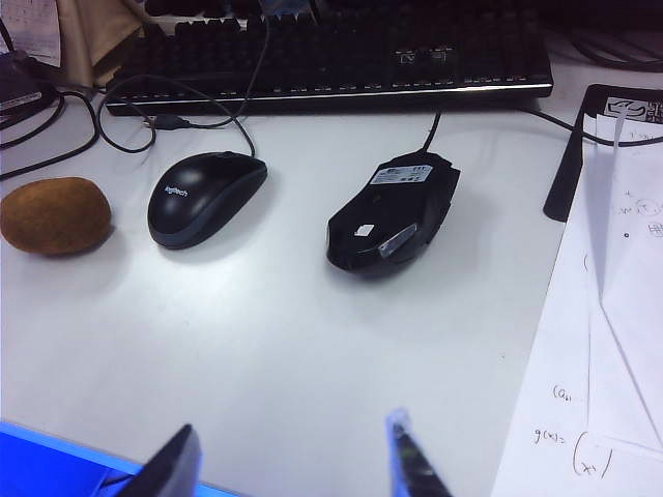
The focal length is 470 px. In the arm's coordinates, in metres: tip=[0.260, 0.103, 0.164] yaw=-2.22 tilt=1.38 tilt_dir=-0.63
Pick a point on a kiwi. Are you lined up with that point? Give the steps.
Kiwi: at (60, 214)
Going straight down, the gripper lands: below the image
Offset right in the image: about -0.194 m
Offset up in the image: about 0.204 m
Image right, in the arm's axes = (cos(yaw), sin(yaw)) = (cos(-2.22), sin(-2.22)) = (-0.605, -0.797)
Image up, in the arm's axes = (-sin(yaw), cos(yaw)) = (0.797, -0.605)
Move = offset right * image right + offset up * image up = -0.194 * (-0.605, -0.797) + 0.204 * (0.797, -0.605) = (0.280, 0.031) m
New position = tip + move = (0.260, 0.103) + (0.280, 0.031) = (0.540, 0.134) m
Length of the move = sqrt(0.280^2 + 0.031^2) = 0.282 m
Lined up (within 0.02 m)? 0.282 >= 0.02, so no
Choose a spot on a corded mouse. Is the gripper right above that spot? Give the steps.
Corded mouse: at (203, 191)
Going straight down, the gripper lands: below the image
Offset right in the image: about -0.103 m
Offset up in the image: about 0.232 m
Image right, in the arm's axes = (cos(yaw), sin(yaw)) = (cos(-2.22), sin(-2.22)) = (-0.605, -0.797)
Image up, in the arm's axes = (-sin(yaw), cos(yaw)) = (0.797, -0.605)
Move = offset right * image right + offset up * image up = -0.103 * (-0.605, -0.797) + 0.232 * (0.797, -0.605) = (0.247, -0.058) m
New position = tip + move = (0.260, 0.103) + (0.247, -0.058) = (0.507, 0.045) m
Length of the move = sqrt(0.247^2 + (-0.058)^2) = 0.254 m
Lined up (within 0.02 m)? 0.254 >= 0.02, so no
